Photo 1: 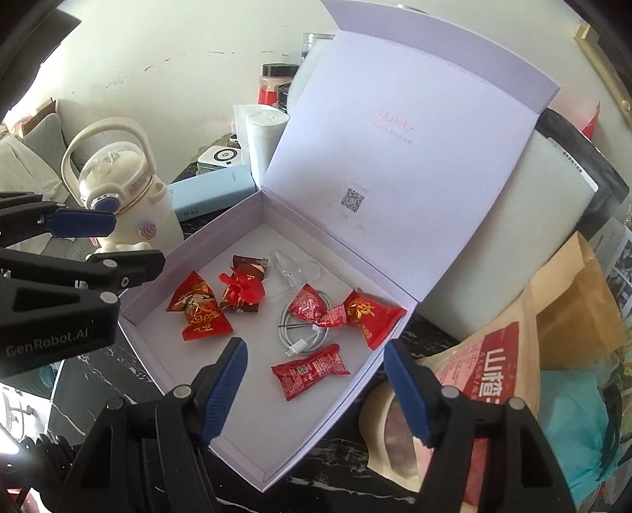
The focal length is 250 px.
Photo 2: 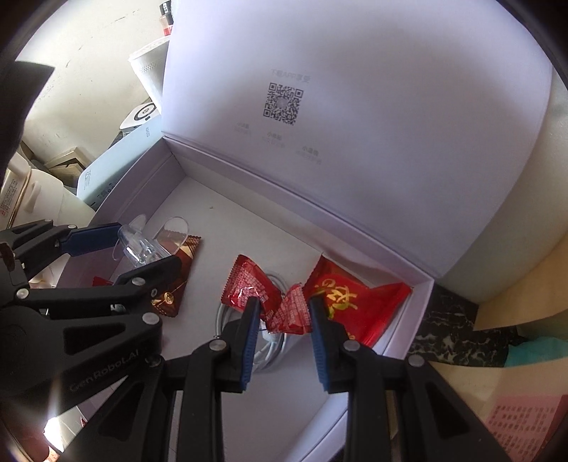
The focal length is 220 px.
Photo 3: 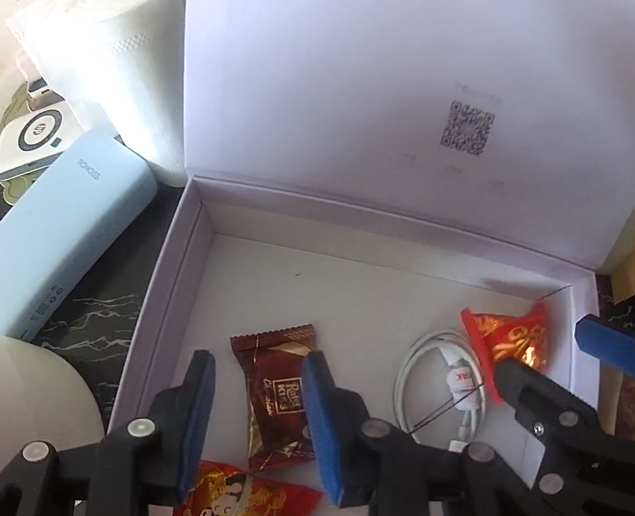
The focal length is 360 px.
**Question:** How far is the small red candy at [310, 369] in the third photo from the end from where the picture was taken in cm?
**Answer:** It's roughly 21.9 cm from the lens.

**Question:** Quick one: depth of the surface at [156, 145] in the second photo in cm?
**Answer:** 14.2 cm, roughly.

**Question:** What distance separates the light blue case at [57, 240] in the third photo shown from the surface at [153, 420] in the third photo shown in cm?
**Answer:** approx 14.1 cm

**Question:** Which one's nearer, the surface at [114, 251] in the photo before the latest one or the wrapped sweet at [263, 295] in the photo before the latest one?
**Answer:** The wrapped sweet at [263, 295] in the photo before the latest one is the nearer one.

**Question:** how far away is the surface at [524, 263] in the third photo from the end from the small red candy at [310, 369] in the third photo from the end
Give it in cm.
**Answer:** It's about 23.5 cm.

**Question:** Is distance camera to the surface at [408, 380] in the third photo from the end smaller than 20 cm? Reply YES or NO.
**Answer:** YES

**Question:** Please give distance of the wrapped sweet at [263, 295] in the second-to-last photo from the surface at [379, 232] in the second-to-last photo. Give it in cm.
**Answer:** It comes to 7.2 cm.

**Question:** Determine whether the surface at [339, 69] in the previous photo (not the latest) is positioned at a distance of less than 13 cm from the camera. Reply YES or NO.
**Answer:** YES

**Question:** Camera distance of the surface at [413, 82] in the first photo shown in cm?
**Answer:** That's 17.2 cm.

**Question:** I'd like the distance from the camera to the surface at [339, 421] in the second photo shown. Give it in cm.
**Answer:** Maybe 8.6 cm.

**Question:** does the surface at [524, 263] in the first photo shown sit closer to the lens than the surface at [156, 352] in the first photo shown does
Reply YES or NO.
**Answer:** YES

